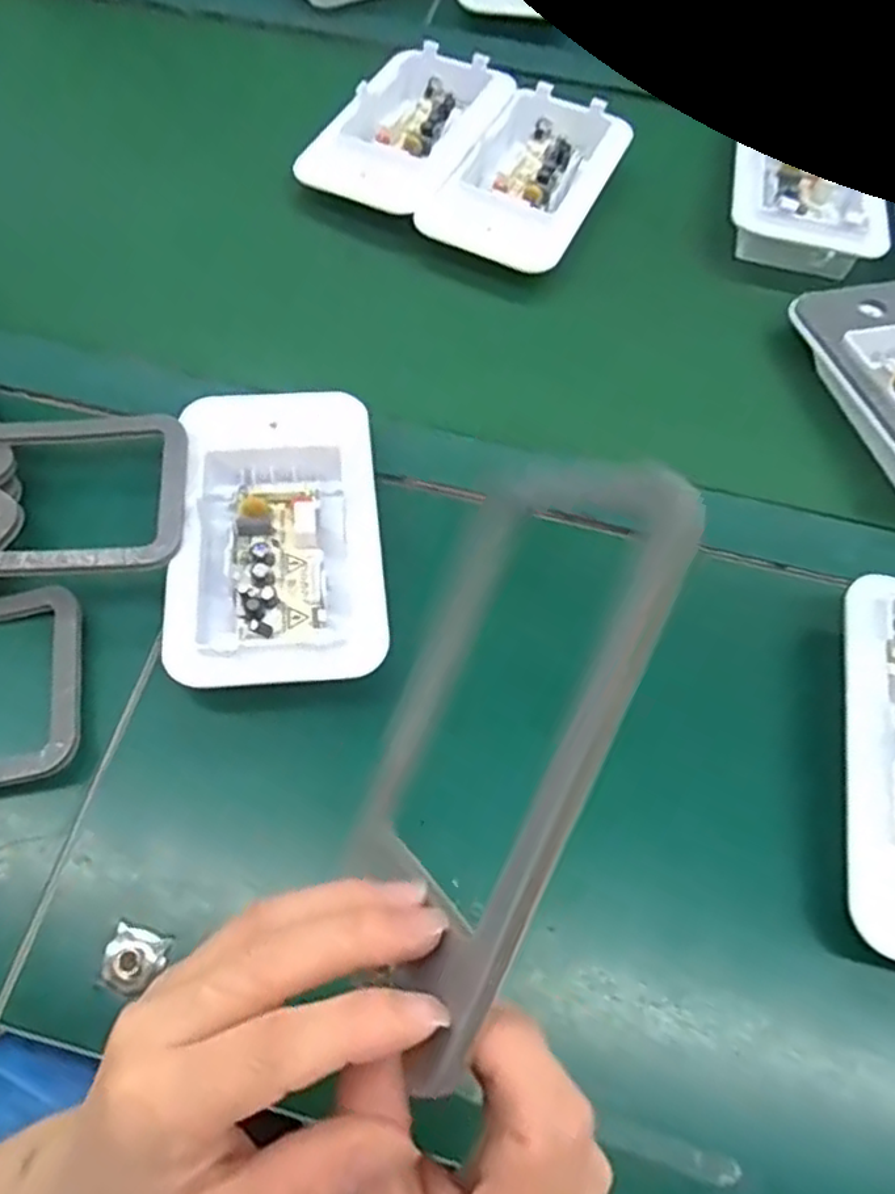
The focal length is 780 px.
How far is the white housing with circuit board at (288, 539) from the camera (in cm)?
39.8
